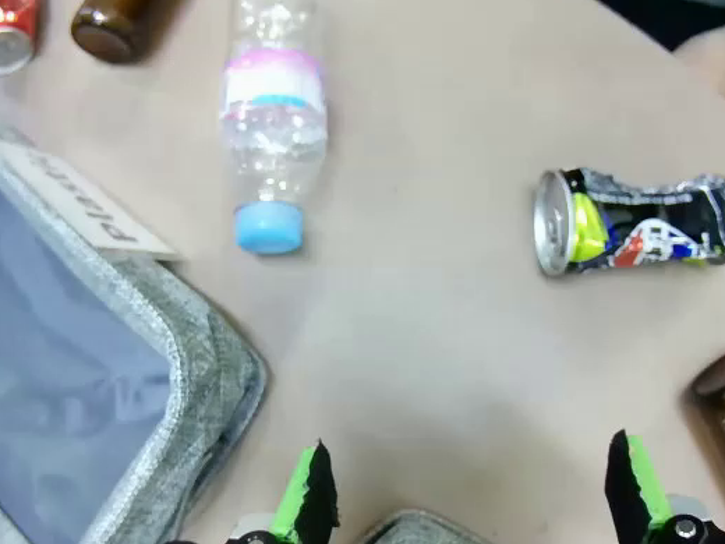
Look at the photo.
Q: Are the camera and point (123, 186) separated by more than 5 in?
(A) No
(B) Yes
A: B
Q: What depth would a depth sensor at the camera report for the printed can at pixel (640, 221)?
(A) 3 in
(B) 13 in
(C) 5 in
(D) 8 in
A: D
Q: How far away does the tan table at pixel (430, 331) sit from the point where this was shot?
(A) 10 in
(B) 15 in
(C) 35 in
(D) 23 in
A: A
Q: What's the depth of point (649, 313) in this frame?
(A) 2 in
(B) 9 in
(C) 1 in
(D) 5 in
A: B
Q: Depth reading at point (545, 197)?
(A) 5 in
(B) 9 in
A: B
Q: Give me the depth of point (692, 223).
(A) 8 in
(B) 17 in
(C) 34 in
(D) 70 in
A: A
